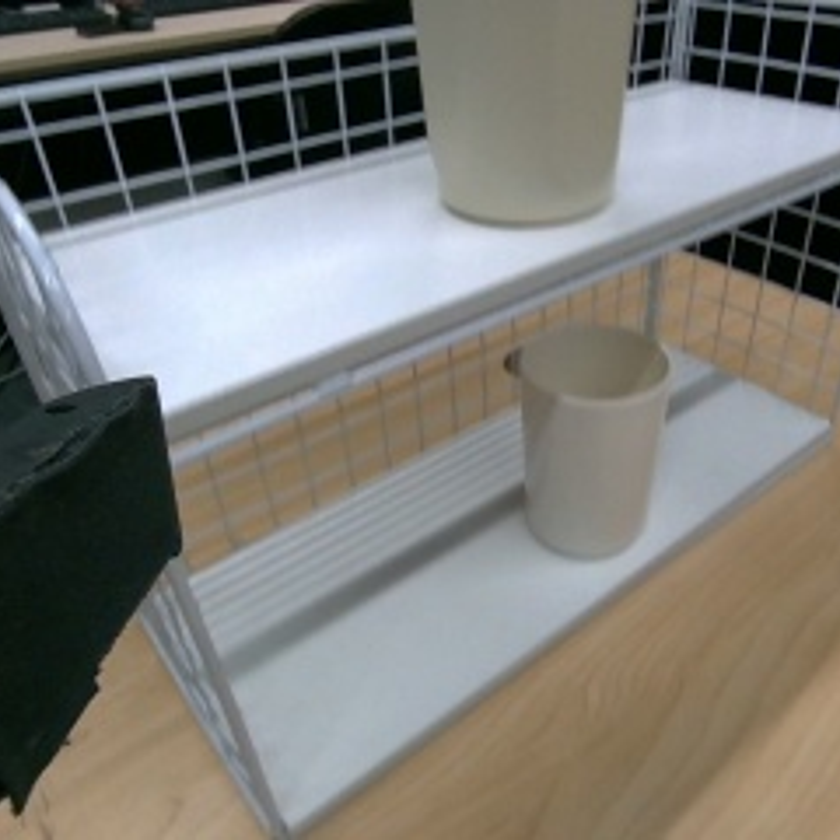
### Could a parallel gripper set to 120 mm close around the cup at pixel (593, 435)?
yes

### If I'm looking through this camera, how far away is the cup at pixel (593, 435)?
about 341 mm

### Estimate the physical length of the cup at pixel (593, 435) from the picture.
about 119 mm

